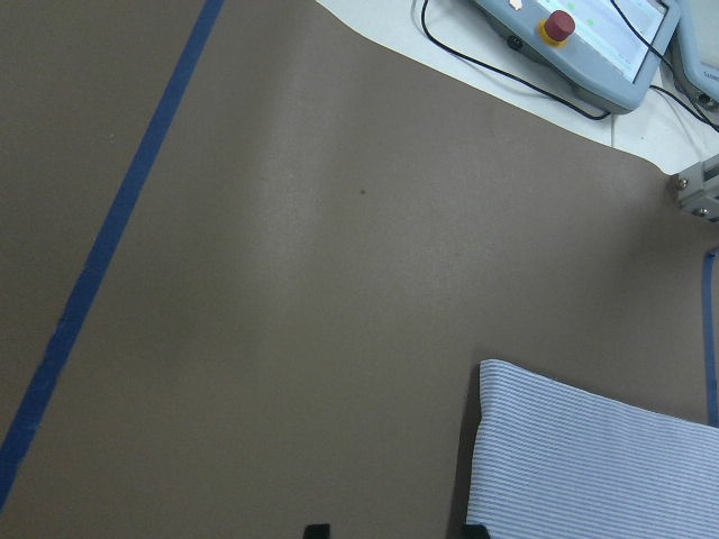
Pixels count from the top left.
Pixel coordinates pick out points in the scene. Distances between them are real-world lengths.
Distance of point (127, 414) relative to point (63, 35)? Tell me briefly.
Going straight from point (63, 35) to point (127, 414) covers 20.7 cm.
Distance of point (60, 60) relative to point (628, 471)? Tell me briefly.
Going straight from point (628, 471) to point (60, 60) covers 40.1 cm.
Distance of point (547, 160) relative to point (352, 273)? Tell me briefly.
Going straight from point (352, 273) to point (547, 160) covers 18.2 cm.
Do you think point (547, 160) or point (63, 35) is closer to the camera? Answer in a sentence.
The nearer to the camera, of point (547, 160) and point (63, 35), is point (63, 35).
How far is point (446, 317) from where the picture was taken? Answer in a sentence.
The estimated depth of point (446, 317) from the camera is 31.0 cm.
Give me the range from the camera to point (60, 60). Tell me briefly.
The picture puts point (60, 60) at a depth of 27.7 cm.
How big is the depth gap between point (628, 471) and point (127, 414)? Answer in a sentence.
Behind point (127, 414), at a greater camera distance, sits point (628, 471), by 8.0 cm.
